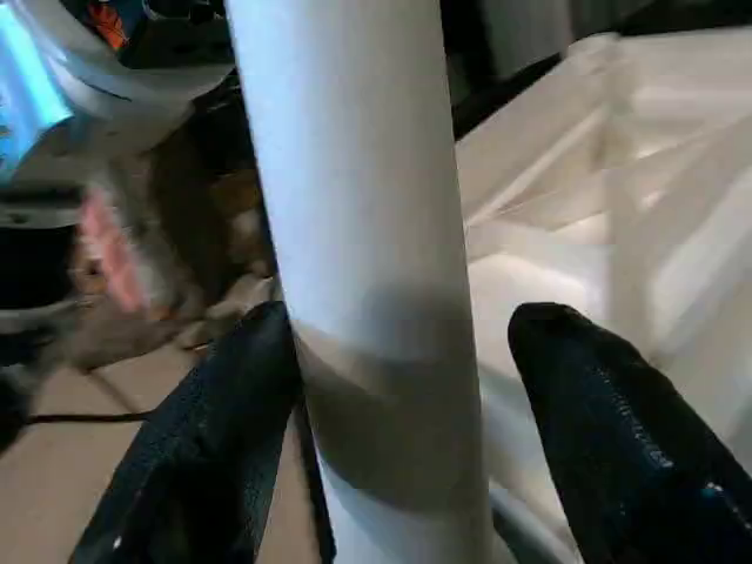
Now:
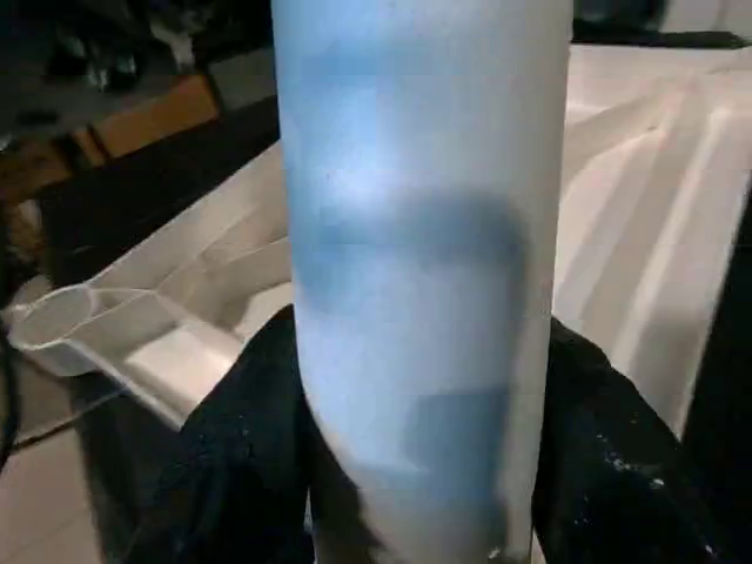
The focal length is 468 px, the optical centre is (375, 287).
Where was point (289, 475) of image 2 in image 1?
on the gripper
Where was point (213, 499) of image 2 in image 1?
on the gripper
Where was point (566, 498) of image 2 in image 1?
on the gripper
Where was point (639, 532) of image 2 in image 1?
on the gripper
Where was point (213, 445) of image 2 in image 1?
on the gripper
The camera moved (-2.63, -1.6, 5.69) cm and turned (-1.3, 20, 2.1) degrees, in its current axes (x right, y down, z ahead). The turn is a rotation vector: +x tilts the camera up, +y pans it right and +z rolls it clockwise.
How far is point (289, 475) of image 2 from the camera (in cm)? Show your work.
Match in image 1: it moves with the camera, so can't triangulate
Estimated depth ≈ 6.9 cm
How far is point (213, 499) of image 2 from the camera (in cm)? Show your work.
Match in image 1: it moves with the camera, so can't triangulate
Estimated depth ≈ 5.7 cm
